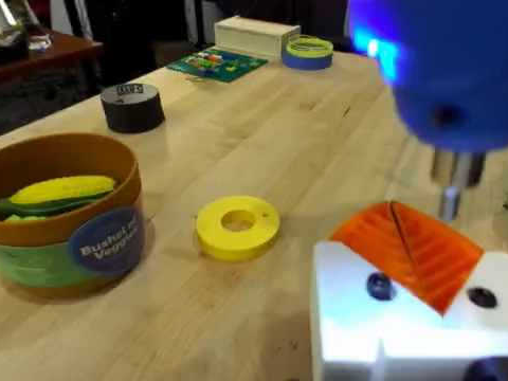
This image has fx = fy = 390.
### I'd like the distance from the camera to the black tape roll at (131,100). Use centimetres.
58.3 centimetres

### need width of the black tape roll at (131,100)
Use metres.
0.083 metres

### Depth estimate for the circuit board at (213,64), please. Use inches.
33.0 inches

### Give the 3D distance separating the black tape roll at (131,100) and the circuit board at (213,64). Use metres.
0.299 metres

